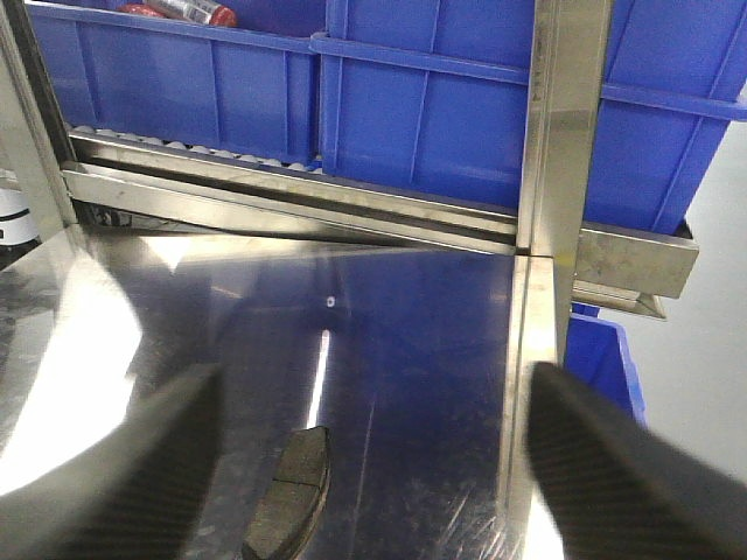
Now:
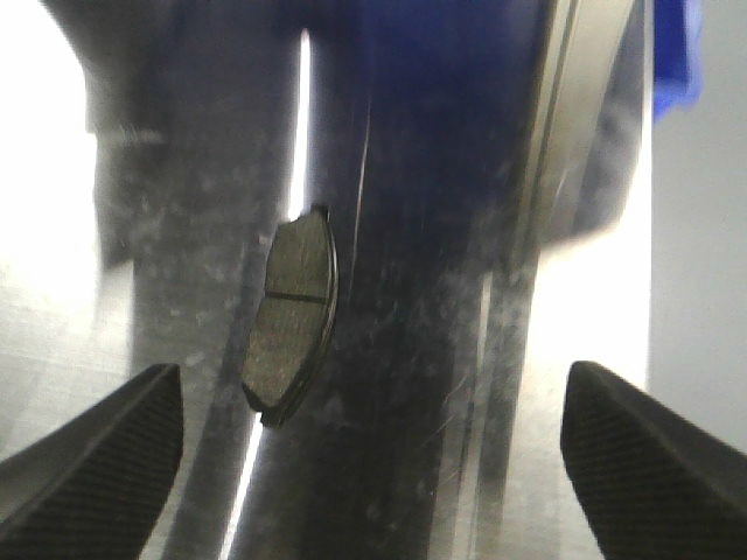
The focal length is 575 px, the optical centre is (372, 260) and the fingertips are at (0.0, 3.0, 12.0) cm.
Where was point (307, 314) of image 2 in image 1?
[304, 493]
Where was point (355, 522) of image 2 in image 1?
out of view
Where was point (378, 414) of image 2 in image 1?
out of view
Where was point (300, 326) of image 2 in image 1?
[297, 501]
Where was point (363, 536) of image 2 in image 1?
out of view
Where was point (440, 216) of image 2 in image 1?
[410, 441]
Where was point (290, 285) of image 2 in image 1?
[293, 473]
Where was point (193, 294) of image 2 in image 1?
[215, 484]
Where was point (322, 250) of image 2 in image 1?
[321, 452]
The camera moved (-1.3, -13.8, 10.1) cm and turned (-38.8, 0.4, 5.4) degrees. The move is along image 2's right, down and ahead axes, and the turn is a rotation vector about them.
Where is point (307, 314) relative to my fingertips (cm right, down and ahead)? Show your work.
Same point in image 1: (304, 493)
Lens distortion: small
Without the rotation = (304, 493) rotated by (38.8, -0.4, -5.4) degrees = (305, 93)
Shift in y = 93 - 314 = -221 px
Pixels from centre = 93 - 260 = -167 px
Depth = (focal length * move down - pixels from centre * move ahead) / shift = (575 * (-13.8) - (-167) * 10.1) / (-221) = (-7935 - (-1686.7)) / (-221) = -6248.3 / (-221) = 28.3 cm
Right of the camera = (x - centre x) * depth / focal length = (307 - 372) * 28.3 / 575 = -3.2 cm
Down from the camera = (y - centre y) * depth / focal length = (314 - 260) * 28.3 / 575 = 2.7 cm
Offset = (right, down, depth) - fingertips = (-3.2, 2.7, 28.3) - (0.0, 3.0, 12.0) = (-3.2, -0.3, 16.3) cm
If I closed now, would that point be between the fingertips? no
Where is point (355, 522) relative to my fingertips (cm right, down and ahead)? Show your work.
Same point in image 1: out of view, so can't triangulate
Estimated depth ≈ 26.3 cm
Right of the camera = (x - centre x) * depth / focal length = (355 - 372) * 26.3 / 575 = -0.8 cm
Down from the camera = (y - centre y) * depth / focal length = (522 - 260) * 26.3 / 575 = 12.0 cm
Offset = (right, down, depth) - fingertips = (-0.8, 12.0, 26.3) - (0.0, 3.0, 12.0) = (-0.8, 9.0, 14.3) cm
If I closed now, would that point be between the fingertips? no
